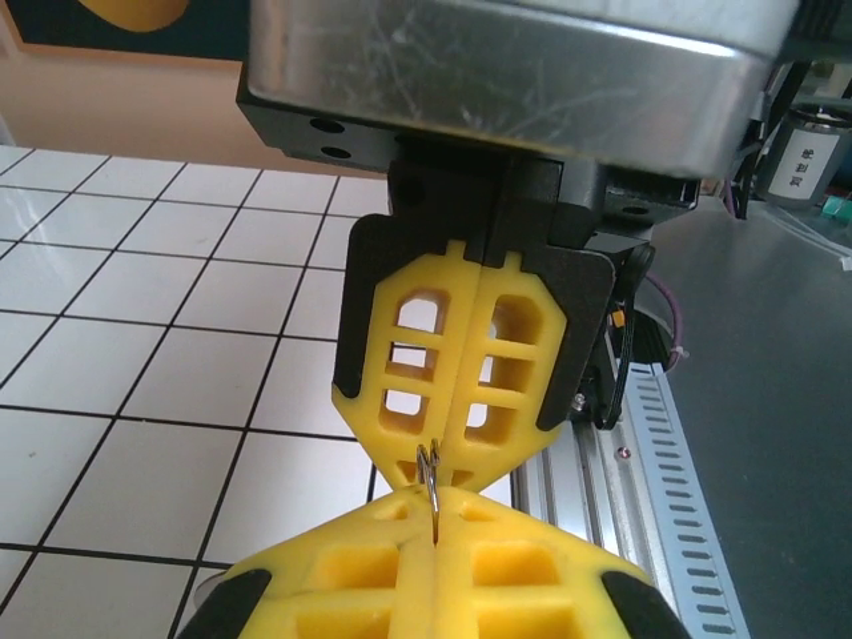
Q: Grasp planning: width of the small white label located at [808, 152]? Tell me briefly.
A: It measures about 4.9cm.
